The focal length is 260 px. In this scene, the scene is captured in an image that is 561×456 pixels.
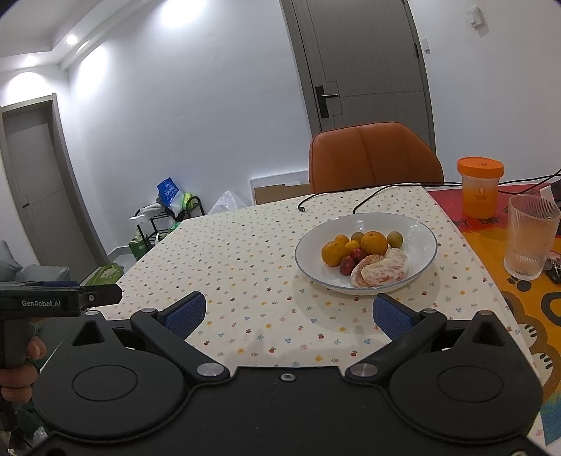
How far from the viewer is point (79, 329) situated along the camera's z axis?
6.0 cm

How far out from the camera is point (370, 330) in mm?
267

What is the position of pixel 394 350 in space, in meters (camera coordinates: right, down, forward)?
(0.030, 0.033, 0.064)

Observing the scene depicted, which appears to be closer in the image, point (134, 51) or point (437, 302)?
point (437, 302)

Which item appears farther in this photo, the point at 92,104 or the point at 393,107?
the point at 92,104

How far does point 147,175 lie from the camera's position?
81.95 inches

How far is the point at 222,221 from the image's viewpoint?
2.238ft

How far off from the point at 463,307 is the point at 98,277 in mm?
2918

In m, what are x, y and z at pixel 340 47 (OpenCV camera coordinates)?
(0.358, -1.247, 1.428)

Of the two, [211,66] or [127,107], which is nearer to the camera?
[211,66]

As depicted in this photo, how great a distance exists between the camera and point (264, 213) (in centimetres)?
67.2

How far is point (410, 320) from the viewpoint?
0.308 feet

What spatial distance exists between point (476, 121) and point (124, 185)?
277.9 centimetres

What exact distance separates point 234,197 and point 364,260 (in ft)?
5.417

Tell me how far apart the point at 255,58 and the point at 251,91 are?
0.843ft

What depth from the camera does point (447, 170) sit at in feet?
4.813

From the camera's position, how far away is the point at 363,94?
1.557 meters

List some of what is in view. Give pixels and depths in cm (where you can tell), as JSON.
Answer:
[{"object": "ribbed glass", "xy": [530, 236]}, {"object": "peeled orange", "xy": [382, 268], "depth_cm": 31.8}, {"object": "white bowl", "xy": [420, 229], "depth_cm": 36.9}, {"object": "orange-lidded cup", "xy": [479, 187], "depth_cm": 39.2}]
